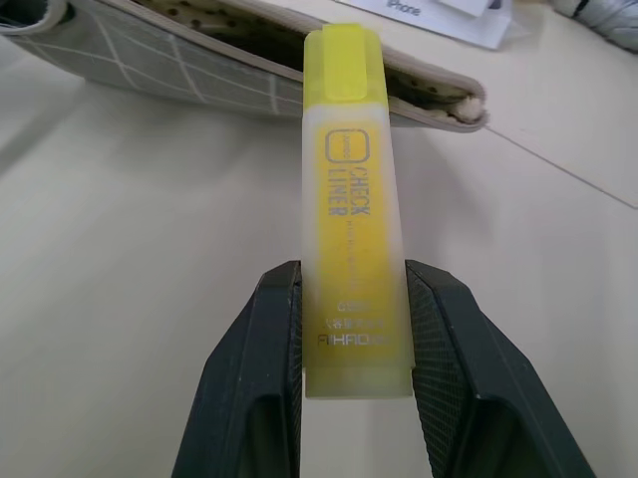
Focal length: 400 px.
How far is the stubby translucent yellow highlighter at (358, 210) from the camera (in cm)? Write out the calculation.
Actual span ≈ 2.3 cm
Edges: (303, 213), (397, 209)
Span in the image = √((397 - 303)² + (213 - 209)²) = 94 px
Distance = focal length × actual span / span in the image = 400 × 2.3 / 94 = 9.8 cm
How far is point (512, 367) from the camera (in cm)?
6.1
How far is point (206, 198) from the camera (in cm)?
19.2
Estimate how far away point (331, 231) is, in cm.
9.3
